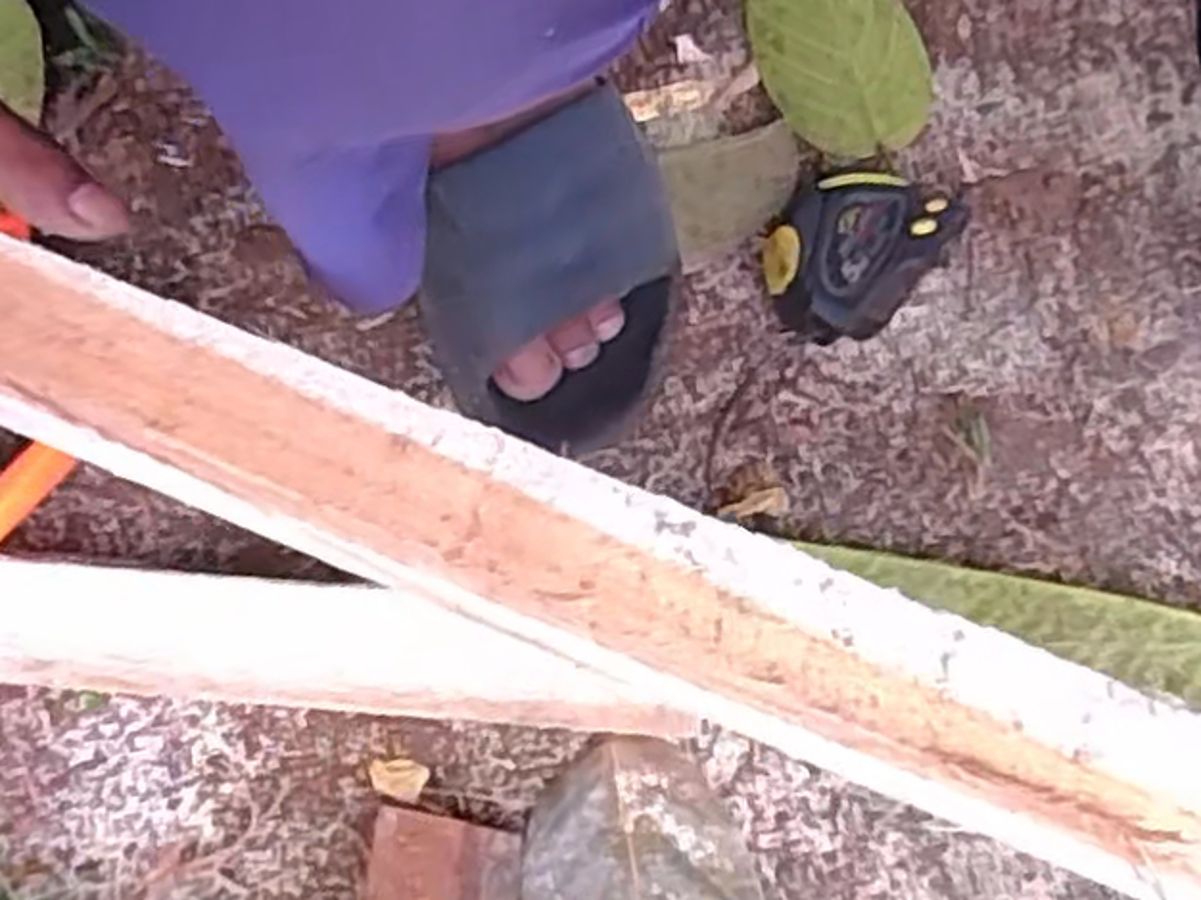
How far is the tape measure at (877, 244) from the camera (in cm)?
56.0
